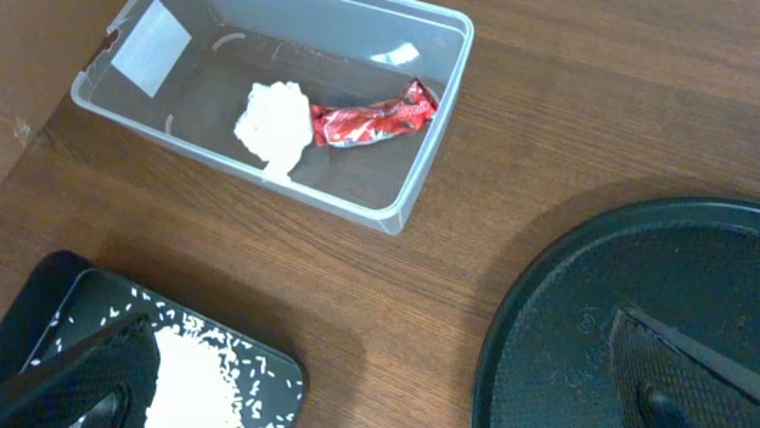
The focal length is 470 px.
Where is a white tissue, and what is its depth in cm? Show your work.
Pixel: (273, 131)
Edge pixels: (261, 159), (295, 83)
Size in the image = √((295 - 261)² + (159 - 83)²) = 83 px
True size ≈ 8.0 cm
Distance = focal length · true size / size in the image = 470 · 8.0 / 83 = 45.3 cm
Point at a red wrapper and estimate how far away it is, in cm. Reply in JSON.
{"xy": [349, 127], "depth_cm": 43.4}
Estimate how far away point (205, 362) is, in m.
0.392
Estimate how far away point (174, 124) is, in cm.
49.2
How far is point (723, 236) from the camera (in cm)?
37.4
